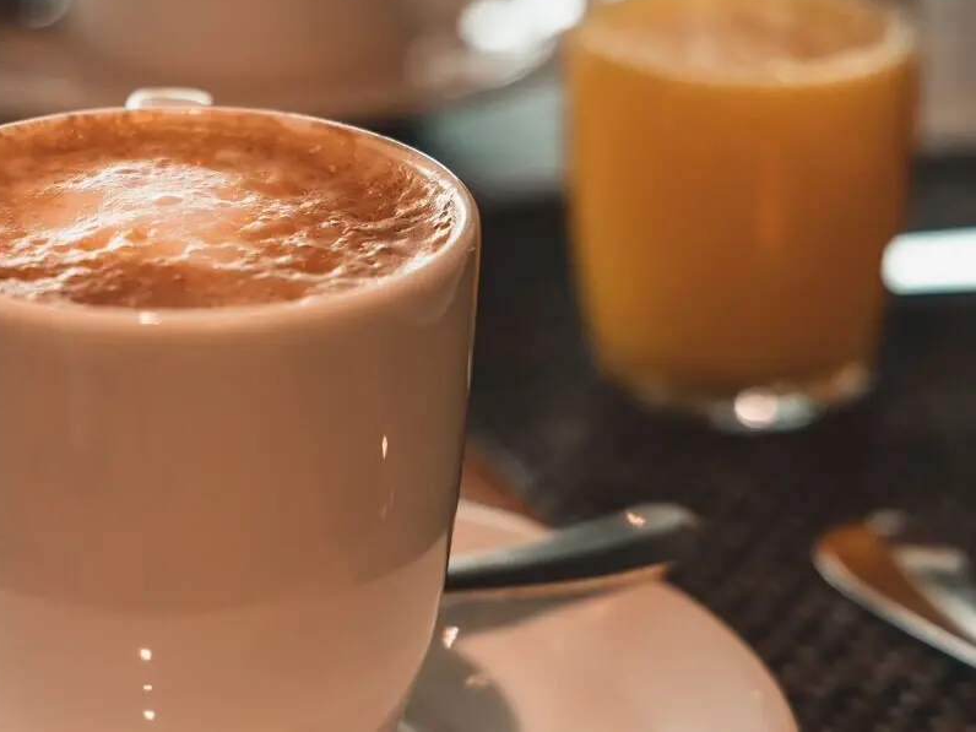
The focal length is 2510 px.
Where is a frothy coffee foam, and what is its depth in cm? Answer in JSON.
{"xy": [168, 211], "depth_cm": 33.1}
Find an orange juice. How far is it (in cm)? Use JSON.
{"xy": [735, 183], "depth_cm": 47.2}
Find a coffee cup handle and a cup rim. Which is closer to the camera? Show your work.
Coffee cup handle: at (167, 98), depth ~ 36.3 cm
Cup rim: at (175, 318), depth ~ 29.7 cm
Comparison: 29.7 < 36.3
Closer: cup rim
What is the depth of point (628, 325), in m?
0.487
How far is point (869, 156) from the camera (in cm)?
47.2
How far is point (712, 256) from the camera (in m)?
0.478
